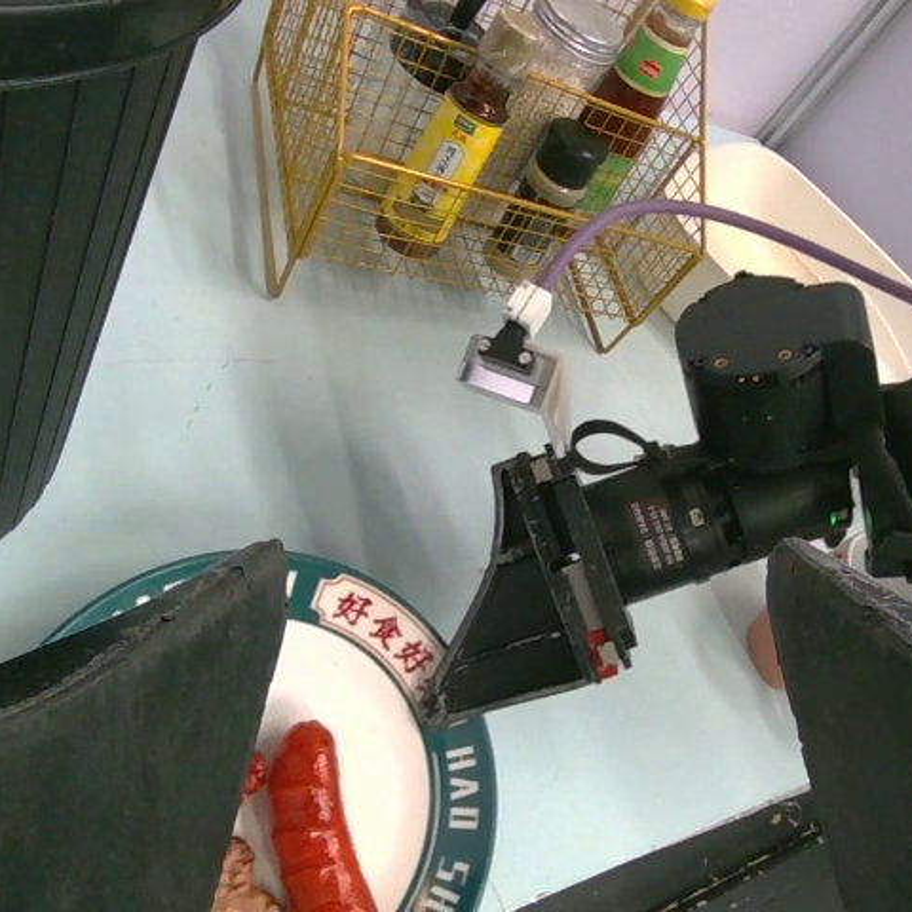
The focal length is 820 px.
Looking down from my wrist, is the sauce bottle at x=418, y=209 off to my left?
Yep
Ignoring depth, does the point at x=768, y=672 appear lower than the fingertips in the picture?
Yep.
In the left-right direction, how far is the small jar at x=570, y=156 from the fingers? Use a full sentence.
Relative to the jaws, the side-to-side position of the small jar at x=570, y=156 is 2.5 cm right.
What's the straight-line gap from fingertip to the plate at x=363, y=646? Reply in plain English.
Straight-line range from the fingertips to the plate at x=363, y=646: 25.1 cm.
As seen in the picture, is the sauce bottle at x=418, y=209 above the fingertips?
Yep.
